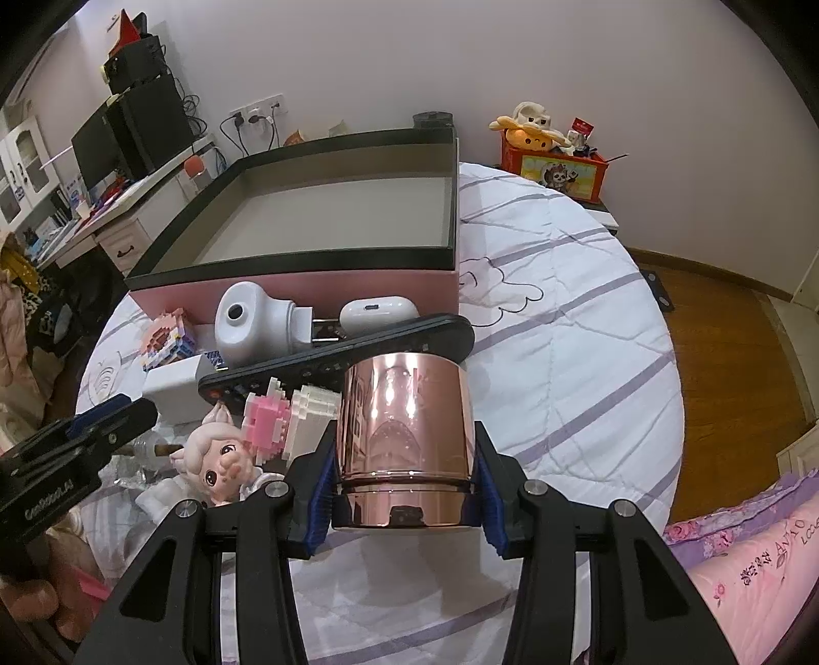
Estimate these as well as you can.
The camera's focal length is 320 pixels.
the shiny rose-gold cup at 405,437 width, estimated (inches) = 1.7
